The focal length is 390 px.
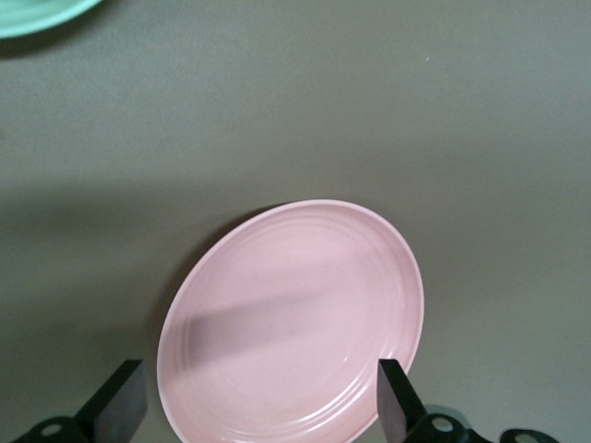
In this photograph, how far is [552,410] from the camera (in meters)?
0.455

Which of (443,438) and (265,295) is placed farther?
(265,295)

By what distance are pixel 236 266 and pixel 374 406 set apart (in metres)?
0.162

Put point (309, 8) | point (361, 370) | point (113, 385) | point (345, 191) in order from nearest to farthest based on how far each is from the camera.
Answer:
point (113, 385), point (309, 8), point (345, 191), point (361, 370)

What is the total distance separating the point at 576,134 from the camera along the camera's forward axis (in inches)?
15.06

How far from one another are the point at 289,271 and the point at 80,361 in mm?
140

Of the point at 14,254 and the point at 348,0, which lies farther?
the point at 348,0

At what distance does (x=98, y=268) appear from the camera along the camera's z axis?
22.3 centimetres

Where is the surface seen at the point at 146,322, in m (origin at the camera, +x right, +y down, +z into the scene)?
(-0.093, 0.063, 0.241)

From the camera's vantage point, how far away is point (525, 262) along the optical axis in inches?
15.21

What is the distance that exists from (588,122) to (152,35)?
0.406 m

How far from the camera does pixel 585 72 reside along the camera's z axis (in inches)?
14.62

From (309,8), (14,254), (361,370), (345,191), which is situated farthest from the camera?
(361,370)

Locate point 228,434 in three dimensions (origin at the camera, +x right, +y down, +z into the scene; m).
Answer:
(-0.046, 0.146, 0.267)

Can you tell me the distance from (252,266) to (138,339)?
0.084m

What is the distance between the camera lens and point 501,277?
1.230 ft

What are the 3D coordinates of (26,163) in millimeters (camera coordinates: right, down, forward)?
(-139, -30, 199)

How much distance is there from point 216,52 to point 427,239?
0.217 meters

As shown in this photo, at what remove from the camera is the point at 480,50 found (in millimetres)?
313

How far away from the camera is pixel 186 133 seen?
9.06 inches

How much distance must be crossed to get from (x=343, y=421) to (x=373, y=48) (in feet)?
0.913

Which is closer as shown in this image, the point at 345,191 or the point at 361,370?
the point at 345,191

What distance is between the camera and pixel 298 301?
281 millimetres
